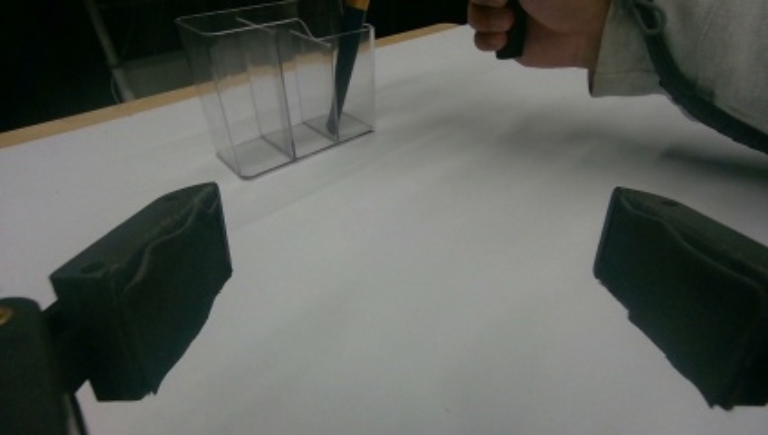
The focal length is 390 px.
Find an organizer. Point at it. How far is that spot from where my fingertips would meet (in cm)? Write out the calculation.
Where the fingertips would meet: pixel (419, 224), depth ≈ 11.2 cm
Organizer: pixel (267, 67), depth ≈ 25.7 cm
Ahead = object depth - fingertip depth = 25.7 - 11.2 = 14.5 cm
Right of the fingertips ≈ -8.7 cm
Down from the fingertips ≈ -10.0 cm
Total distance = sqrt(ahead^2 + right^2 + down^2) = sqrt(14.5^2 + (-8.7)^2 + (-10.0)^2) = 19.6 cm
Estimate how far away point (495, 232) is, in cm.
24.3
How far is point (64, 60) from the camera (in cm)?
150.6
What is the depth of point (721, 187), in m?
0.281
